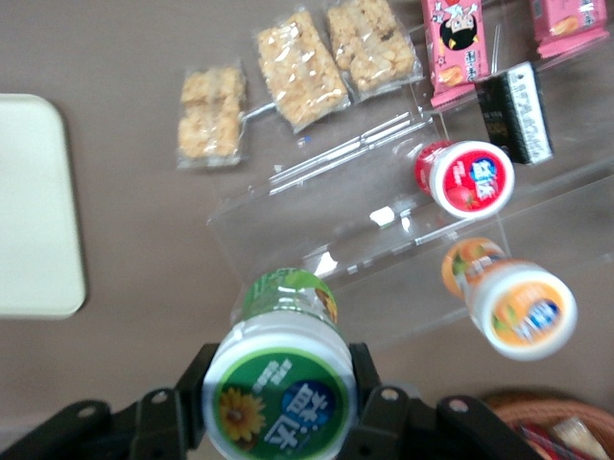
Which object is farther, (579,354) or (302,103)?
(579,354)

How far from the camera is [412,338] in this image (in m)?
0.474

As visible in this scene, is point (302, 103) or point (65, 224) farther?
point (65, 224)

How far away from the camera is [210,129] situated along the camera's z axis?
369 millimetres

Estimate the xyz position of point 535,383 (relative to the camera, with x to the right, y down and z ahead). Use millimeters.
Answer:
(299, 204, 487)

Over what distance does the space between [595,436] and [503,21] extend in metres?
0.518

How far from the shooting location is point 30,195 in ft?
1.440

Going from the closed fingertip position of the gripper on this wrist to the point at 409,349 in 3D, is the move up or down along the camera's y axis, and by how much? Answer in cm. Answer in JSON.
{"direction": "down", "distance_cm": 10.1}

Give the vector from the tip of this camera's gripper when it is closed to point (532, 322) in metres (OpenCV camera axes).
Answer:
(0.142, 0.002, 0.064)

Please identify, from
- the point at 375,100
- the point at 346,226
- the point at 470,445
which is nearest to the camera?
the point at 470,445

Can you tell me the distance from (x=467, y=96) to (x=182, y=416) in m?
0.363

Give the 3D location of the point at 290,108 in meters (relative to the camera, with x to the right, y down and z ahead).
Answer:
(-0.021, -0.123, 0.373)

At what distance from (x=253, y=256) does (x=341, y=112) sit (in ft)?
0.648

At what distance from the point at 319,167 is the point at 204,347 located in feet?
1.031

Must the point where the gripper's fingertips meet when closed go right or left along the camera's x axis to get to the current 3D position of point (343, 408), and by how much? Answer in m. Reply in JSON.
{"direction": "right", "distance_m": 0.021}

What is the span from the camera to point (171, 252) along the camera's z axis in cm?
45.4

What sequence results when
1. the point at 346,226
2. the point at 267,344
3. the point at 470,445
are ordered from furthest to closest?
the point at 346,226 → the point at 267,344 → the point at 470,445

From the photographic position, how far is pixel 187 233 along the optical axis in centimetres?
44.8

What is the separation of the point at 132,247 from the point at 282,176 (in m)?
0.206

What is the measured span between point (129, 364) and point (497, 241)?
49.8cm

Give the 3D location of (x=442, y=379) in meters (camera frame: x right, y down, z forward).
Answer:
(0.174, 0.197, 0.487)

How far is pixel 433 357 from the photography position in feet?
1.575

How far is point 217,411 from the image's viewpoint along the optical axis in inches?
4.82

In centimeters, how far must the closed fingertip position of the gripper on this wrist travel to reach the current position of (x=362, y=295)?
31.6

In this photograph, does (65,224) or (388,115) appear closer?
(388,115)

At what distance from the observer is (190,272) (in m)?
0.459

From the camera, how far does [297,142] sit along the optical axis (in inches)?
16.57
